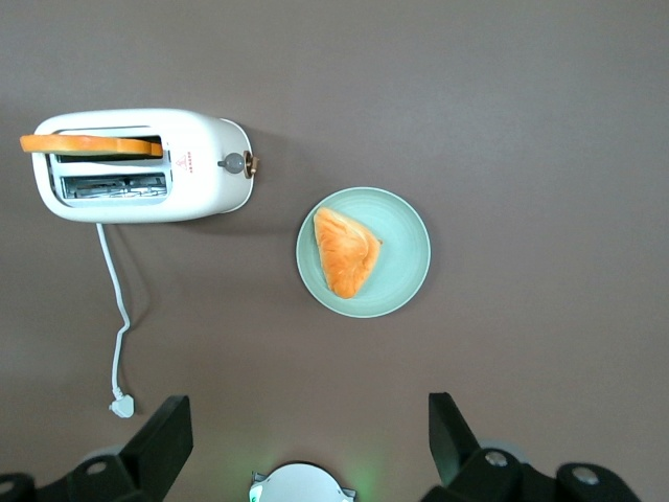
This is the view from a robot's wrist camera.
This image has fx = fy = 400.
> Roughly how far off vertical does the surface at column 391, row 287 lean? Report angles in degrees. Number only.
82
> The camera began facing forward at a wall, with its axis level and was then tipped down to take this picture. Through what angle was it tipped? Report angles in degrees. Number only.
78
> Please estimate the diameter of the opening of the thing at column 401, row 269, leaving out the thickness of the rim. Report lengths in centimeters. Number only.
18
